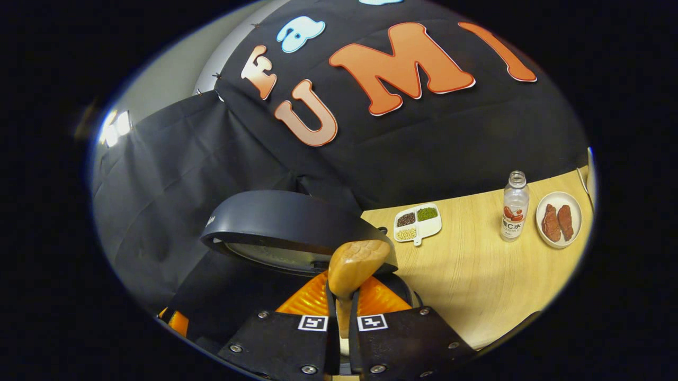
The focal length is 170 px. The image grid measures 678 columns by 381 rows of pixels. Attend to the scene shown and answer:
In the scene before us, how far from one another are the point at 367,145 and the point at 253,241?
0.573 metres

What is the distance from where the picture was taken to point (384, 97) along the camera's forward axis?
43.5 centimetres

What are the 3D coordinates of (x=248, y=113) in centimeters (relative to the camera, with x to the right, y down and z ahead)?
(-49.9, -50.5, 73.8)

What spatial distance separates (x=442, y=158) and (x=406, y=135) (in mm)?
149

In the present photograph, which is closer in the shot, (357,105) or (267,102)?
(357,105)

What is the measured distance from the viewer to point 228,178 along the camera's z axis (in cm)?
73.5

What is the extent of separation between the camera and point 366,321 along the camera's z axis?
0.060m

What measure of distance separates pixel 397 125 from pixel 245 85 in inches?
30.76

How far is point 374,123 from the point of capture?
0.514m

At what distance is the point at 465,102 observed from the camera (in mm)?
313

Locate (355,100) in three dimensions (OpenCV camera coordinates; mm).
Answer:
(53, -351, 482)

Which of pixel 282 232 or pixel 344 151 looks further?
pixel 344 151

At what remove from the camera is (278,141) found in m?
0.811

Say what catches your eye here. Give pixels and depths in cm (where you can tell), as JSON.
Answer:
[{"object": "clear bottle", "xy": [514, 206]}, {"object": "small plate", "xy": [575, 203]}, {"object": "wooden spoon", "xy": [351, 267], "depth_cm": 9.1}, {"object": "divided dish", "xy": [418, 222], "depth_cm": 52.6}]

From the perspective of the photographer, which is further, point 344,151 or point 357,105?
point 344,151

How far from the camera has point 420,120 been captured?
436 millimetres

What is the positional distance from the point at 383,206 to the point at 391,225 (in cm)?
16.8

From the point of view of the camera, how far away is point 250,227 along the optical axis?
3.75 inches
